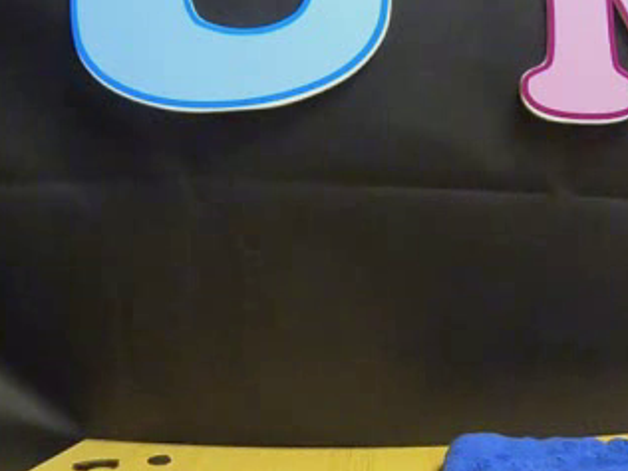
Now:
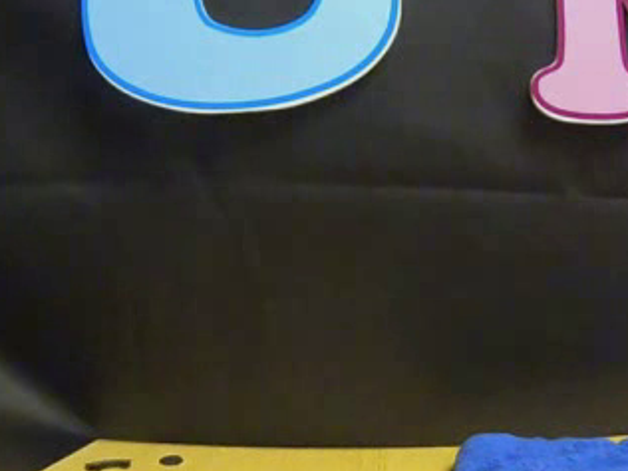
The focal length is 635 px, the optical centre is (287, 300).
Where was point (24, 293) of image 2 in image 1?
[12, 292]
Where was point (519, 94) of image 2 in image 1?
[508, 93]
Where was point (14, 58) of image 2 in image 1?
[4, 56]
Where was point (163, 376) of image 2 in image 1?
[152, 375]
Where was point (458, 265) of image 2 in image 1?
[446, 264]
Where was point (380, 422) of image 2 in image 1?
[368, 421]
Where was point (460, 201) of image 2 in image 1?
[448, 201]
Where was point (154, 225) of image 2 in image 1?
[142, 224]
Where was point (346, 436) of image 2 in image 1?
[335, 435]
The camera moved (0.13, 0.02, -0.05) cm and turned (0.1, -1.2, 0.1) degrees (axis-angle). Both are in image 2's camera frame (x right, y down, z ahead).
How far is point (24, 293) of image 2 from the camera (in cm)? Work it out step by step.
In image 1: (12, 292)
Lens distortion: too large to triangulate
Depth ~ 59.0 cm
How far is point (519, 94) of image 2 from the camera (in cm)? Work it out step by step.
In image 1: (508, 93)
Lens distortion: too large to triangulate
Depth ~ 51.3 cm
